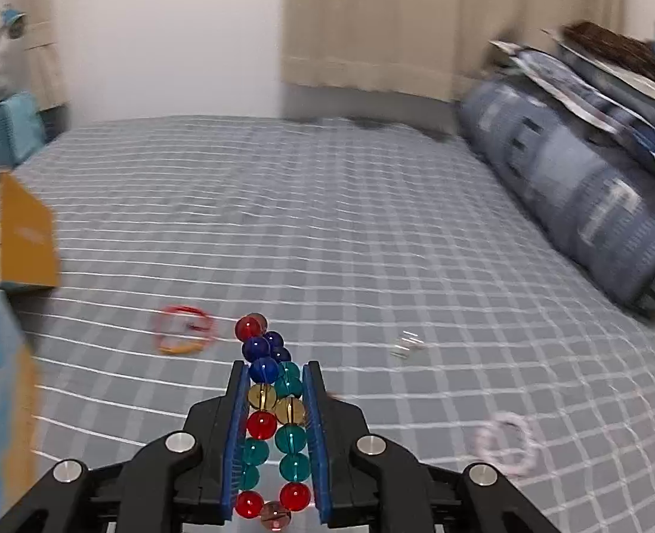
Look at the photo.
Q1. What's the camera's distance to the spot at pixel (204, 10)? No need to be exact.
A1. It's roughly 93 cm from the lens.

Q2. What's the camera's distance to the spot at pixel (245, 71)? No need to be exact.
A2. It's roughly 106 cm from the lens.

Q3. What's the camera's distance to the spot at pixel (1, 160)? No need to be exact.
A3. It's roughly 79 cm from the lens.

Q4. What's the camera's distance to the spot at pixel (28, 162)? No need to be exact.
A4. It's roughly 85 cm from the lens.

Q5. What's the camera's distance to the spot at pixel (140, 202)? No need to be exact.
A5. It's roughly 71 cm from the lens.

Q6. What's the camera's distance to the spot at pixel (135, 313)? No need to be exact.
A6. It's roughly 41 cm from the lens.

Q7. Find the distance between the spot at pixel (34, 364) and the camera. No need to be exact.
A7. Estimated at 29 cm.

Q8. Can you estimate how far the spot at pixel (140, 202) is from the spot at pixel (1, 160)? No need to be exact.
A8. Best guess: 67 cm.

